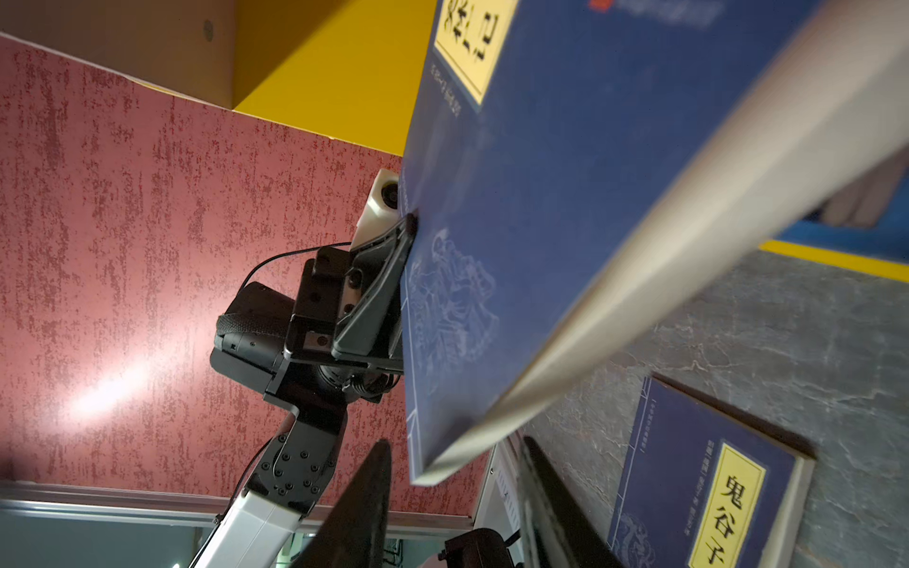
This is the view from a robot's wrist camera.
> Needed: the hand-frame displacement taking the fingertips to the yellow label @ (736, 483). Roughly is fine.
right: 20 centimeters / down: 13 centimeters / forward: 7 centimeters
